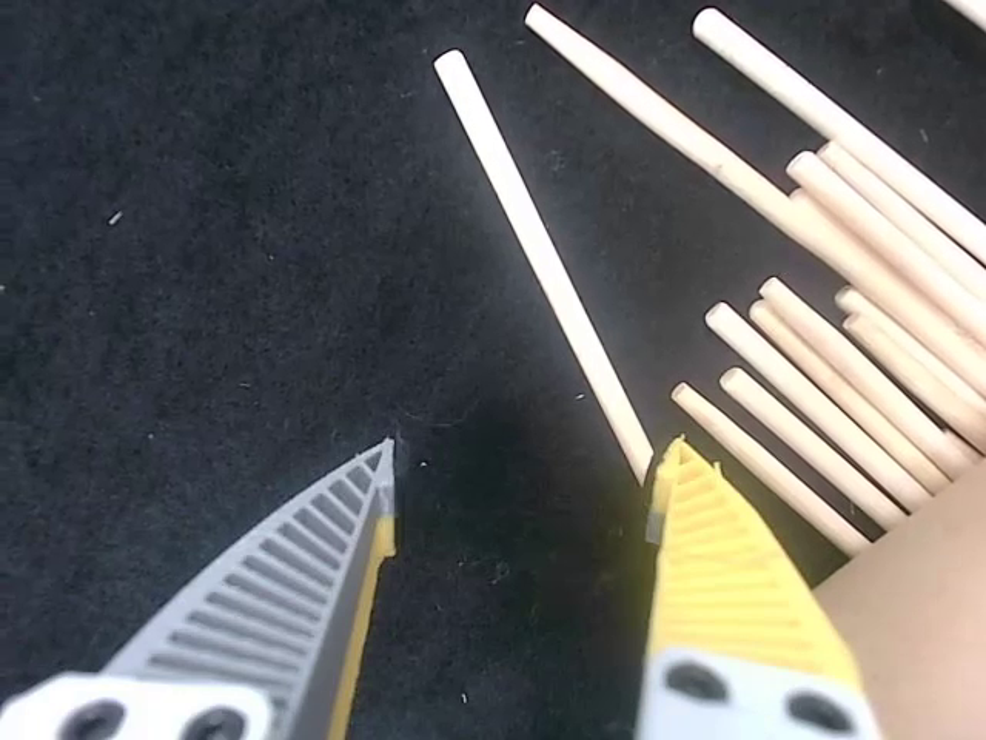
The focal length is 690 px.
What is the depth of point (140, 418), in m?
0.142
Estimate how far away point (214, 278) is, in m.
0.141
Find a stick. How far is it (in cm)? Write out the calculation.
Position in the image: (453, 70)
Opposite edges: (445, 54), (646, 470)
Apparent size = √((646 - 445)² + (470 - 54)²) = 462 px
True size ≈ 9.5 cm
Depth = focal length · true size / apparent size = 690 · 9.5 / 462 = 14.2 cm
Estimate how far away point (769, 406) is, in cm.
14.8
